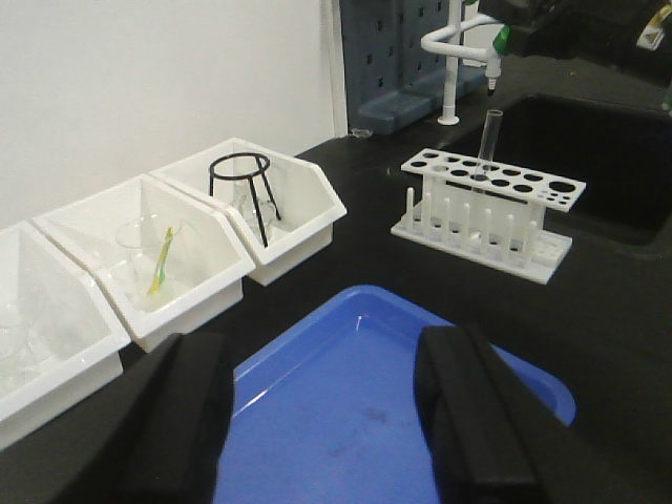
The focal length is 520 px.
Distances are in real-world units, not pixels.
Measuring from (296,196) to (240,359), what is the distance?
0.27 metres

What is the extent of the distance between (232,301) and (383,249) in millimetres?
221

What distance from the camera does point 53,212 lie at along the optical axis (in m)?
0.65

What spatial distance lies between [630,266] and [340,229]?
378 mm

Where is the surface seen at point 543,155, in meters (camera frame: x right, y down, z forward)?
(0.485, -0.180, 1.167)

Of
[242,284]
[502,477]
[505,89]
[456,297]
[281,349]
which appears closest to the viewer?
[502,477]

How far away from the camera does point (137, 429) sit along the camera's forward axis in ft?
0.28

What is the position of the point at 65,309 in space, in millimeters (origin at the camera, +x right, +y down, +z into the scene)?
(-283, 79, 567)

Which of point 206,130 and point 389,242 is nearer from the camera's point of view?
point 389,242

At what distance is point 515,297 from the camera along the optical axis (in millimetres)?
617

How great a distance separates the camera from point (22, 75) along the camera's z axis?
63.0 centimetres

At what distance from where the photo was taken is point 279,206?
786mm

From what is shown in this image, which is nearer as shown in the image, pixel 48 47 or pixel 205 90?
pixel 48 47

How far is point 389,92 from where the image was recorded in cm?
111.5

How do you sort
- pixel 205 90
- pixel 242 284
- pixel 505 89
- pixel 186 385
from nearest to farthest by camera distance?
pixel 186 385 → pixel 242 284 → pixel 205 90 → pixel 505 89

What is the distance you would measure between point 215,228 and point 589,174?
792 mm

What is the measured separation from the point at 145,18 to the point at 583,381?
69.7 cm

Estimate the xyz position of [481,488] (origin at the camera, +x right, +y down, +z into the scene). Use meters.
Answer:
(0.022, 0.036, 0.074)

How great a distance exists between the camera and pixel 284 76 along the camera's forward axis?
36.41 inches

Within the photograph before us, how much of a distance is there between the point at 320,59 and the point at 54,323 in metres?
0.65

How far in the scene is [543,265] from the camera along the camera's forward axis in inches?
25.60

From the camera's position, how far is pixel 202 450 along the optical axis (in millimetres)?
90

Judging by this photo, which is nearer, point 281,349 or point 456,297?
point 281,349
